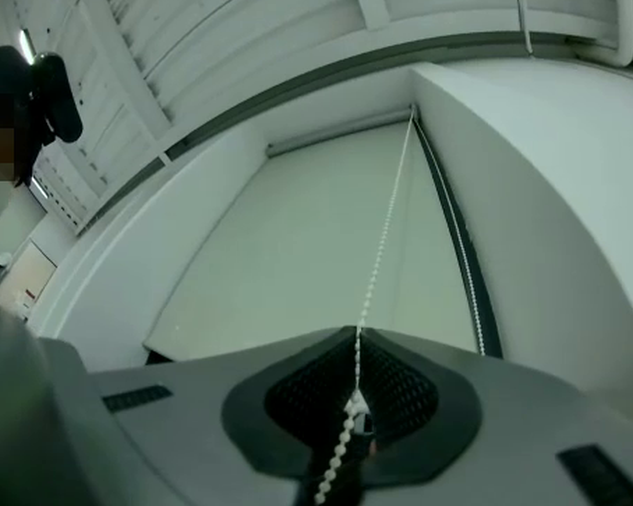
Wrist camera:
Can you tell how much farther the camera is from the roller blind seen at (314, 237) than from the spot at pixel (462, 230)?
The range offset of the roller blind seen at (314, 237) beyond the spot at pixel (462, 230) is 6.3 in.

What is the depth value of the spot at pixel (227, 145)?
In camera coordinates, the spot at pixel (227, 145) has a depth of 33.6 in.

camera to the spot at pixel (254, 48) distance pls
The range from the camera to the spot at pixel (254, 48) is 36.9 in.

Judging from the image, how far is the roller blind seen at (314, 237) from the spot at pixel (511, 229)?
Taking depth into account, the roller blind seen at (314, 237) and the spot at pixel (511, 229) are 15.9 in apart.

Which one is more in the foreground, the spot at pixel (354, 60) or the spot at pixel (463, 87)?
In this photo, of the spot at pixel (354, 60) and the spot at pixel (463, 87), the one closer to the camera is the spot at pixel (463, 87).

